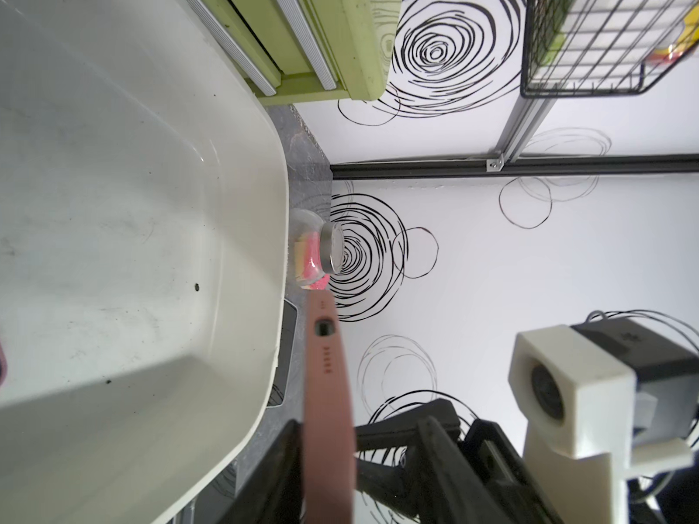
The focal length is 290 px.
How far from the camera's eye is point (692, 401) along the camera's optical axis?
0.087m

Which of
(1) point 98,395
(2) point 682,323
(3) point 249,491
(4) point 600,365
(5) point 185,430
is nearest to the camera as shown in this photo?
(3) point 249,491

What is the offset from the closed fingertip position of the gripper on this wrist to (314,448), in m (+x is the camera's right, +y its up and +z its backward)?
(-0.011, 0.014, 0.032)

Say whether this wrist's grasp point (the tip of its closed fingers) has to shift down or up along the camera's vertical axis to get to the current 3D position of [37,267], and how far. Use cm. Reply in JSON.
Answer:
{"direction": "up", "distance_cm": 4.9}

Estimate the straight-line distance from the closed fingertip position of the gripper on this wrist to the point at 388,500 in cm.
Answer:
10.3

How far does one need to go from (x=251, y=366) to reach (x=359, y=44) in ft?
0.915

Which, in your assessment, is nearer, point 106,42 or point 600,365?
point 600,365

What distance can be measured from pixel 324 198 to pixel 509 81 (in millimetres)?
398

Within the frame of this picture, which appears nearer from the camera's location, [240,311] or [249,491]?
[249,491]

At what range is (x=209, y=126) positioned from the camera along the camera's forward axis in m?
0.266

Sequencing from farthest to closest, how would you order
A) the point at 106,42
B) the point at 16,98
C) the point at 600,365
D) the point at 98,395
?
the point at 98,395 → the point at 106,42 → the point at 16,98 → the point at 600,365

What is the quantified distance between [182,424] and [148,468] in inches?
1.82

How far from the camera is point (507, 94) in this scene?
495 millimetres

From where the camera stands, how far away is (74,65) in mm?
184

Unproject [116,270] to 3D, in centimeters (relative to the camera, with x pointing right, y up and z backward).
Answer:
(-16.6, -0.6, -21.6)

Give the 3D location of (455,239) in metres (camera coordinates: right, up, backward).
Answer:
(0.257, 0.051, -0.696)

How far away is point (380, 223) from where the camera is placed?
74.4 centimetres

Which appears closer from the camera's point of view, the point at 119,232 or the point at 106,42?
the point at 106,42

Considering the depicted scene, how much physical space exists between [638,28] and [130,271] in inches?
14.34

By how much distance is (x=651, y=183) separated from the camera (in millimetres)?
612

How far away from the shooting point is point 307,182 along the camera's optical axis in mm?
563

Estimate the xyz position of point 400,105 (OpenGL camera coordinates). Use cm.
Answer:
(9.5, 27.1, -53.9)

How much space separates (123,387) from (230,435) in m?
0.086

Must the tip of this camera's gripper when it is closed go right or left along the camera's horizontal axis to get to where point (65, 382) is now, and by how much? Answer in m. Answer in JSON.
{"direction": "left", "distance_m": 0.180}

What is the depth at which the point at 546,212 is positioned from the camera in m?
0.655

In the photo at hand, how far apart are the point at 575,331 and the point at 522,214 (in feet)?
2.163

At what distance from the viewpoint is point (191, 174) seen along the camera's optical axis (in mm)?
280
